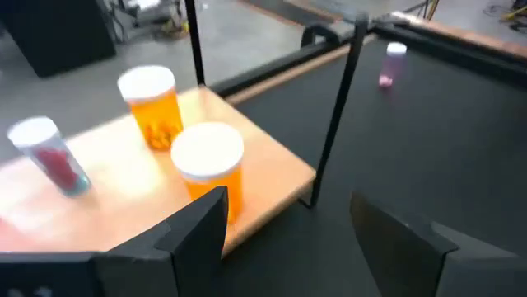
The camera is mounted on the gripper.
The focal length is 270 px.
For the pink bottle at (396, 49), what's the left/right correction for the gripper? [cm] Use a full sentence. The left/right gap between the gripper fingers and the pink bottle at (396, 49) measures 18.1 cm to the right.
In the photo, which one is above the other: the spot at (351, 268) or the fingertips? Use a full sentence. In the photo, the fingertips are above the spot at (351, 268).
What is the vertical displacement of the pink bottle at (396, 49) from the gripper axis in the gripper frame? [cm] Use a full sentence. The up/down offset of the pink bottle at (396, 49) from the tool axis, in the gripper's frame, is 6.2 cm up.
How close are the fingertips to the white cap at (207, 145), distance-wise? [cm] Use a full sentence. From the end effector fingertips to the white cap at (207, 145) it is 8.2 cm.
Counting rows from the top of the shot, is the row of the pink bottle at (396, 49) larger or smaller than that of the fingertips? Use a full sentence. The row number is smaller for the pink bottle at (396, 49).
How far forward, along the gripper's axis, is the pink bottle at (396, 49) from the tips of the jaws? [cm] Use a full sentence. The approach depth from the fingertips to the pink bottle at (396, 49) is about 32.0 cm.
